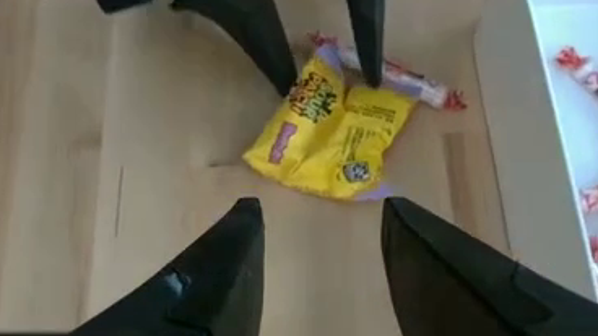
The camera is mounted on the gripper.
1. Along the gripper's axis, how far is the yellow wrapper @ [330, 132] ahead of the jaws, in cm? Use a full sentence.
Along the gripper's pointing direction, the yellow wrapper @ [330, 132] lies ahead of the fingertips by 14.0 centimetres.
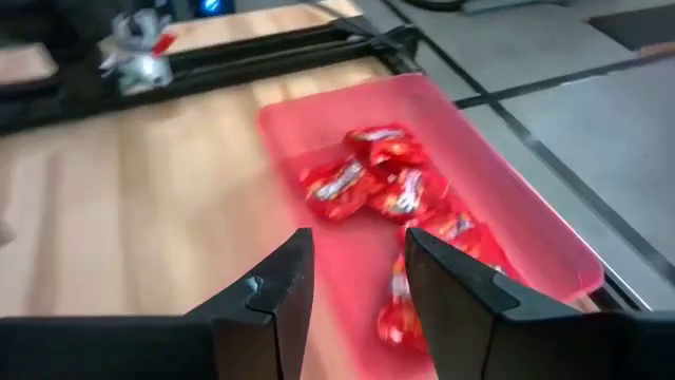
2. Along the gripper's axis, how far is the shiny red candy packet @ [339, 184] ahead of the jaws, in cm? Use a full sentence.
Along the gripper's pointing direction, the shiny red candy packet @ [339, 184] lies ahead of the fingertips by 21.9 centimetres.
